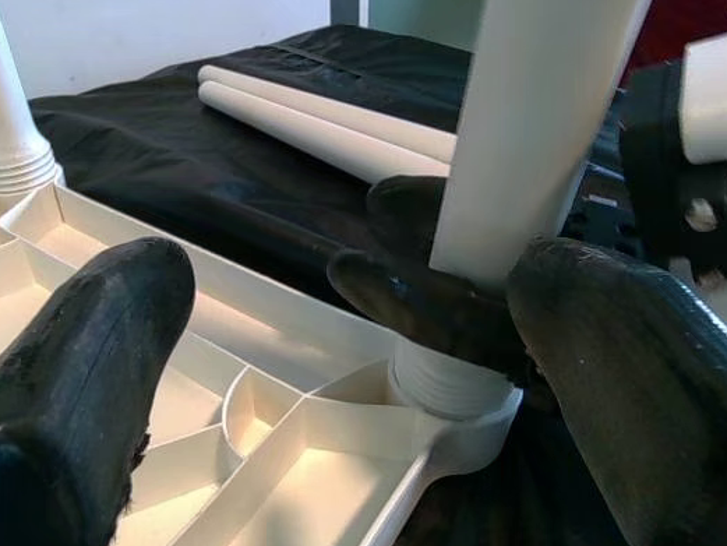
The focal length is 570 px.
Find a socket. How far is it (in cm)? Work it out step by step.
Position in the image: (455, 387)
Opposite edges: (388, 365), (499, 407)
Size in the image = √((499 − 388)² + (407 − 365)²) = 119 px
True size ≈ 4.4 cm
Distance from the camera = focal length × true size / size in the image = 570 × 4.4 / 119 = 21.1 cm
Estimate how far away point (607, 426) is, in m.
0.074
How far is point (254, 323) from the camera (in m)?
0.286
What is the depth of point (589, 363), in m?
0.078
